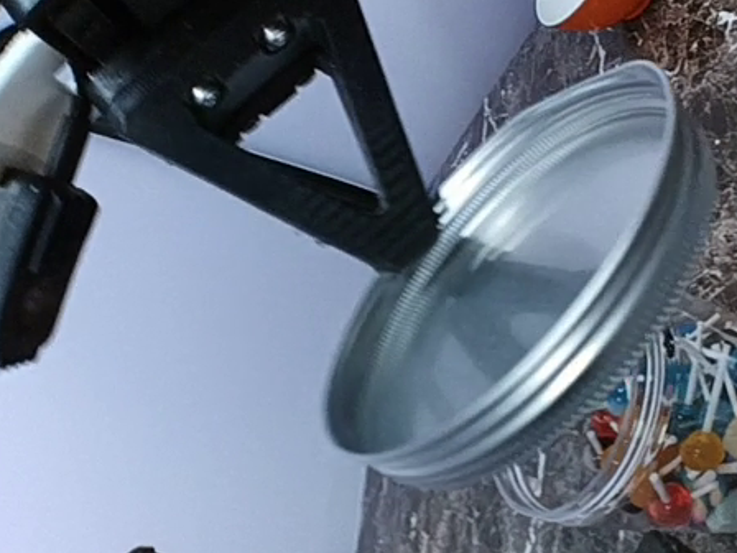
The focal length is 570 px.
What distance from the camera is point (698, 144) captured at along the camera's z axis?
0.209 feet

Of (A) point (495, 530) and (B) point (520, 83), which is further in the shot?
(B) point (520, 83)

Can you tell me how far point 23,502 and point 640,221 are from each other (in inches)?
27.85

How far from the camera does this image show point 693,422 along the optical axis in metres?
0.165

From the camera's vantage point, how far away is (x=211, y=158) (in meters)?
0.122

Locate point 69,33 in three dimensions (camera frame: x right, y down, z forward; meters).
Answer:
(-0.065, -0.052, 0.103)

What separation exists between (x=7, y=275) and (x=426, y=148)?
2.422ft

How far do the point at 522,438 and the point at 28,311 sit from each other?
0.125 m

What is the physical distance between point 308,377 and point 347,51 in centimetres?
64.5

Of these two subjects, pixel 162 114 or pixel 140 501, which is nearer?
pixel 162 114

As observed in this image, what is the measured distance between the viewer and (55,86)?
127mm

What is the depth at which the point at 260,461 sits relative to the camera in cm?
66.2

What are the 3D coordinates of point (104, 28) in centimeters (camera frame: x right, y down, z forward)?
(-5.9, -5.5, 10.9)

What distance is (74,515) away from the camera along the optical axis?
55.8cm

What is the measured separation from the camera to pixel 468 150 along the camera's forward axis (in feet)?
2.115

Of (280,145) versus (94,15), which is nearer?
(94,15)

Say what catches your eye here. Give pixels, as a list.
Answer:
- clear jar (555, 497)

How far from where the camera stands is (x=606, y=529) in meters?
0.247
